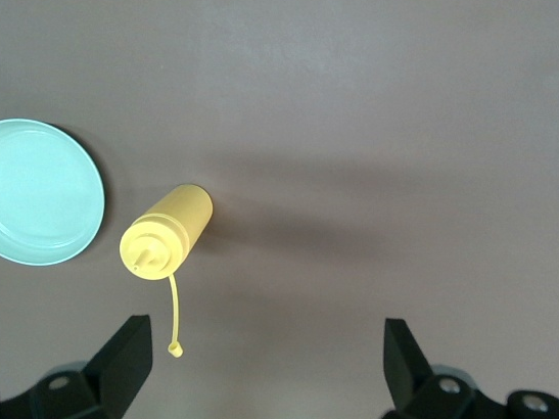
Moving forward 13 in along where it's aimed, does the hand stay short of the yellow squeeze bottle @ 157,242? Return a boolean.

false

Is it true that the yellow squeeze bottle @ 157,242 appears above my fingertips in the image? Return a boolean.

true

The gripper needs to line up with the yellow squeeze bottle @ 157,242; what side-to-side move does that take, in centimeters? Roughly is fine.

12 cm to the left

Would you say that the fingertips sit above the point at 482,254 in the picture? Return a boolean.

false

